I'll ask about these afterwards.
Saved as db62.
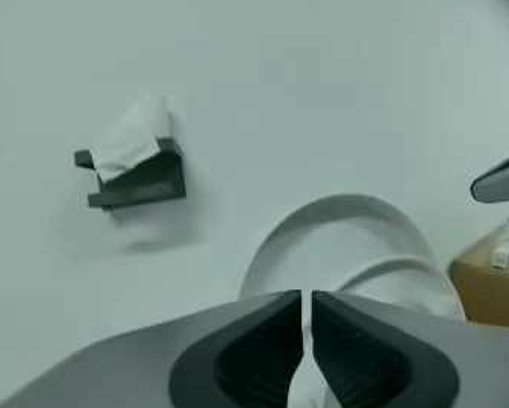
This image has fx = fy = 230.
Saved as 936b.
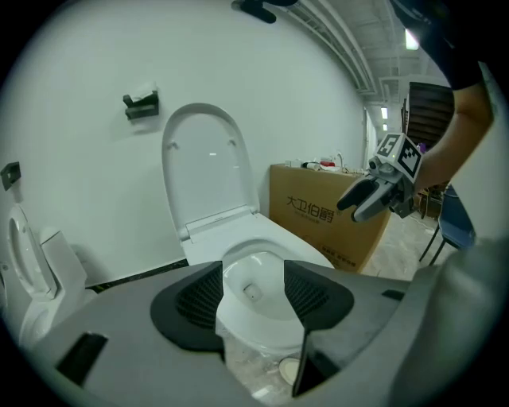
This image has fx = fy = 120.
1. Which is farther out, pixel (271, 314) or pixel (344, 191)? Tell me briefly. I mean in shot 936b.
Probably pixel (344, 191).
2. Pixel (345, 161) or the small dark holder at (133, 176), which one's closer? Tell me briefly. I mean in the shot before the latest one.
Should be the small dark holder at (133, 176).
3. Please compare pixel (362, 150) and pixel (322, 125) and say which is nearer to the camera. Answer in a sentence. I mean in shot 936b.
Pixel (322, 125) is closer to the camera.
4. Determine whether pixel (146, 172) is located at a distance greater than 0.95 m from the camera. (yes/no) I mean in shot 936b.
no
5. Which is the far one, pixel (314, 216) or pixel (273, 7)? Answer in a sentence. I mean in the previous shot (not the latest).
Pixel (273, 7) is further.
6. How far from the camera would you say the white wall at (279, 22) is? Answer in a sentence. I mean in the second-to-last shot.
Its depth is about 0.464 m.
